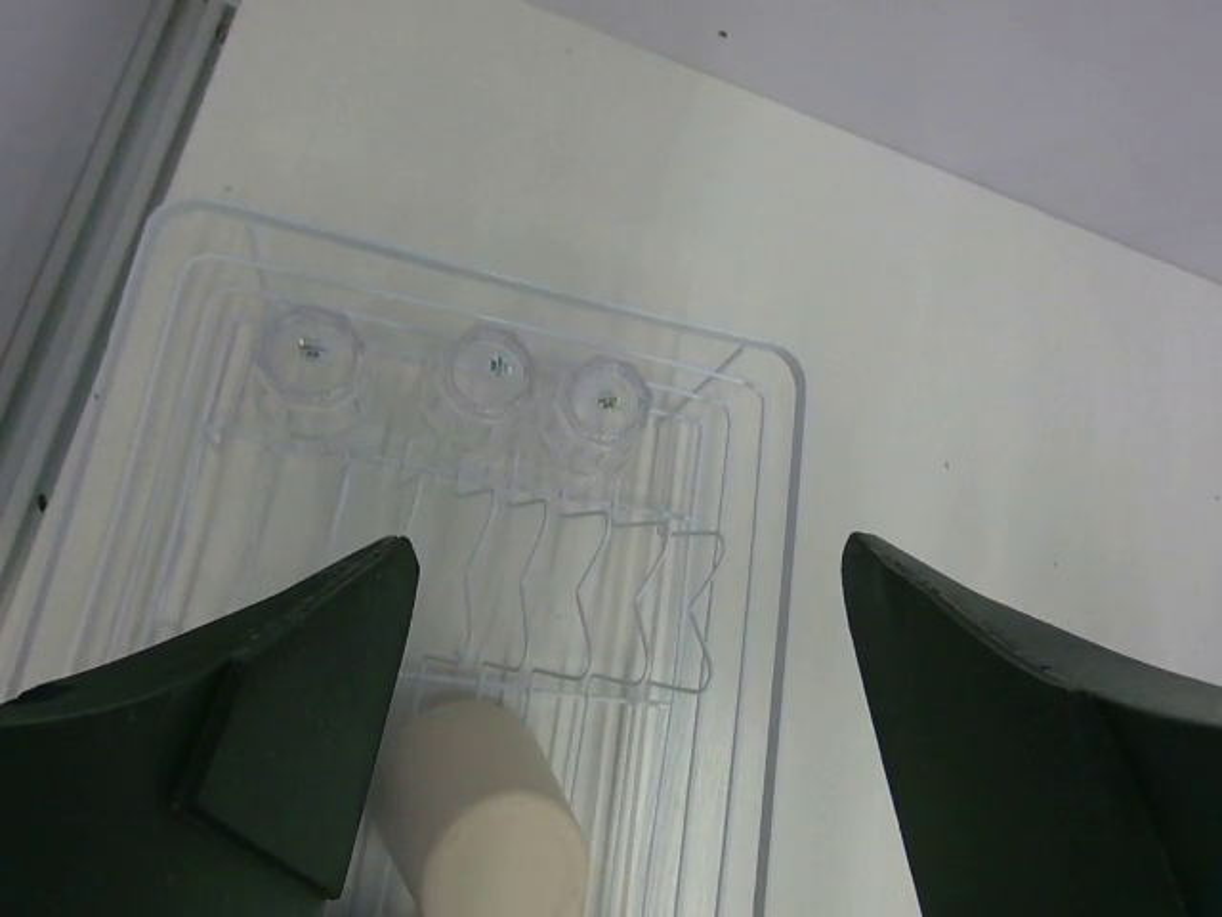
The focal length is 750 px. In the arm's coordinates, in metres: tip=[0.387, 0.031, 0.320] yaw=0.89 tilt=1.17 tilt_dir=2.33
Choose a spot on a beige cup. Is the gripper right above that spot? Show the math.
Beige cup: at (482, 835)
Spot straight below the gripper: (471, 632)
Error right in the picture ≈ -0.007 m
Error up in the picture ≈ -0.079 m
Picture right, in the arm's axes = (cos(yaw), sin(yaw)) = (cos(0.89), sin(0.89)) = (0.629, 0.777)
Picture up, in the arm's axes = (-sin(yaw), cos(yaw)) = (-0.777, 0.629)
Move = error right * picture right + error up * picture up = -0.007 * (0.629, 0.777) + (-0.079) * (-0.777, 0.629) = (0.057, -0.055) m
Goal = tip + move = (0.387, 0.031) + (0.057, -0.055) = (0.444, -0.024) m
Distance to move = sqrt(0.057^2 + (-0.055)^2) = 0.079 m
Lined up (within 0.02 m)? 0.079 >= 0.02, so no
